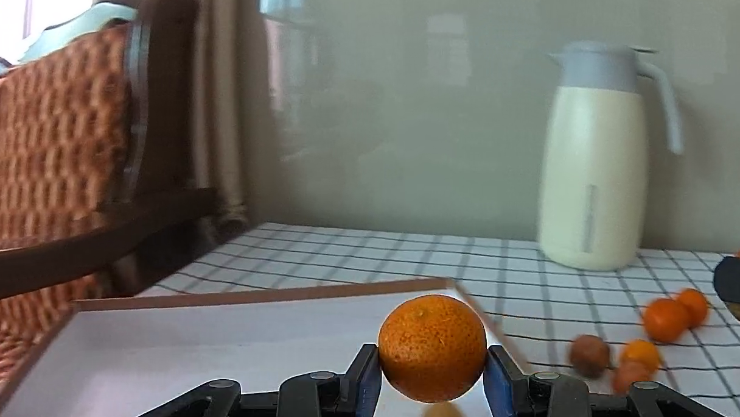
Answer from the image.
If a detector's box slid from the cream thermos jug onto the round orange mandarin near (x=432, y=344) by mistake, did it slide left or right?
left
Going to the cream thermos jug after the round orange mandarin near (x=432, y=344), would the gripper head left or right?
right
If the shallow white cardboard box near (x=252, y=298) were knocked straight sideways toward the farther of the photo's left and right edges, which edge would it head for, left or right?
right
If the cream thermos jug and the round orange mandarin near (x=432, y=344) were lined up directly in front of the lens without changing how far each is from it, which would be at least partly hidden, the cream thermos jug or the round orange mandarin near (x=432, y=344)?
the cream thermos jug
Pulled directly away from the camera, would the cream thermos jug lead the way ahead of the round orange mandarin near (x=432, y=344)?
yes
